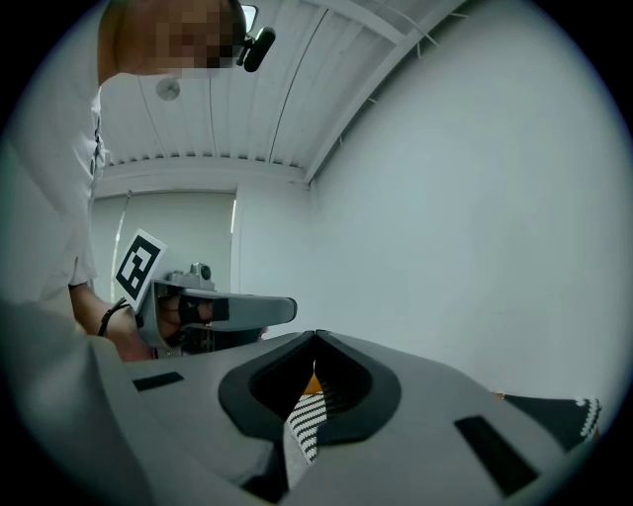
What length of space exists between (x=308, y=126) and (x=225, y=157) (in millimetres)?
1222

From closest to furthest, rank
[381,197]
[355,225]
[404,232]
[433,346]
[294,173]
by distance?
[433,346] → [404,232] → [381,197] → [355,225] → [294,173]

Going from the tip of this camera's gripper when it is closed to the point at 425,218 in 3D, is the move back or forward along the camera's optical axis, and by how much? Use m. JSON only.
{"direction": "forward", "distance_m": 0.612}

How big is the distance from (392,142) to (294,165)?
1.59 meters

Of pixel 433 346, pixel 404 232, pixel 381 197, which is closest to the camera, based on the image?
pixel 433 346

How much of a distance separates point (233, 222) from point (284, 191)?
33.27 inches

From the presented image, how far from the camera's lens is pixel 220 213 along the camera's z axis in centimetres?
174.0

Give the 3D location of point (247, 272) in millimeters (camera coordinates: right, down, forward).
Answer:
(-769, 203, 1548)

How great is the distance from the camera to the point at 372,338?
1.00 meters

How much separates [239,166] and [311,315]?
2.18 m

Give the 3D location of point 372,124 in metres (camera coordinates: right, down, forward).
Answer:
(0.502, -1.195, 1.068)

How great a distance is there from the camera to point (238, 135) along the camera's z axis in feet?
4.65

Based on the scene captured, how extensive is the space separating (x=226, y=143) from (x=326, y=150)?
1.29 metres

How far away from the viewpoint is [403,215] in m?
0.86

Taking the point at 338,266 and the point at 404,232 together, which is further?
the point at 338,266

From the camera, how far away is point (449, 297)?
57.2 centimetres

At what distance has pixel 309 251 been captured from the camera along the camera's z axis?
6.254ft

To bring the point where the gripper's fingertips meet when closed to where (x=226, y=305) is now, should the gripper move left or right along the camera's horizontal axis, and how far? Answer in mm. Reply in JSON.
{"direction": "left", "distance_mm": 70}

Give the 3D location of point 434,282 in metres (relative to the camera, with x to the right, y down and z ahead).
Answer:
(0.610, 0.147, 0.655)

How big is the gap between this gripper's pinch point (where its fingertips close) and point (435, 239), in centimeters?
84.9

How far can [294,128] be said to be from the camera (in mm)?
1463

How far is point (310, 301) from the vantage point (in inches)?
67.85

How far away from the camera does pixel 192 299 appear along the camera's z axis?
0.326 feet

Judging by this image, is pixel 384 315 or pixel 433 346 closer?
pixel 433 346

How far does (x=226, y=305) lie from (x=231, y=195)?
2264mm

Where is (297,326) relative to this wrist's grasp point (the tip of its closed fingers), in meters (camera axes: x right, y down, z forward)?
(-0.224, 0.770, 1.474)

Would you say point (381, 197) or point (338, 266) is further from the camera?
point (338, 266)
